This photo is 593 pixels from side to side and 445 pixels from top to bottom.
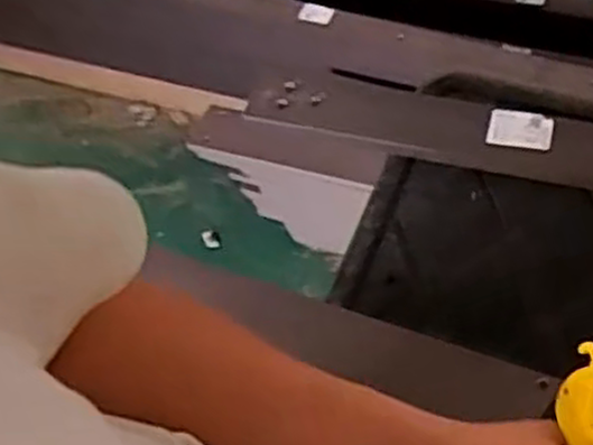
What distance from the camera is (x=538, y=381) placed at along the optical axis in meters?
0.653

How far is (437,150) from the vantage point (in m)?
0.789

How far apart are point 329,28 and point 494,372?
3.583 ft

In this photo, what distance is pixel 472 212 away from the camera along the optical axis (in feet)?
2.524

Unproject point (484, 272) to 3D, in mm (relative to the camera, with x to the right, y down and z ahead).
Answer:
(167, 44, 733)

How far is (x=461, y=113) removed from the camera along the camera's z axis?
789 mm

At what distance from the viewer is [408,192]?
790mm

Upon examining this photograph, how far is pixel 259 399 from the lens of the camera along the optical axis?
0.457 m

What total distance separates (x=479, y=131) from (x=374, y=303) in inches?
7.56

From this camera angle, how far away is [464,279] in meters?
0.737

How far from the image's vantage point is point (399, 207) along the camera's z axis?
2.546 ft

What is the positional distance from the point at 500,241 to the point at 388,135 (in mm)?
151

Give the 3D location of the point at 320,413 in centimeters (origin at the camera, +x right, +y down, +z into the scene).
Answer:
(1.4, 10.4, 46.0)

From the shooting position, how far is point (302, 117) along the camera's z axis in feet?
2.844

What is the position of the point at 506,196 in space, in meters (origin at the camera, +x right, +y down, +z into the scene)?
(0.195, -0.026, 0.767)
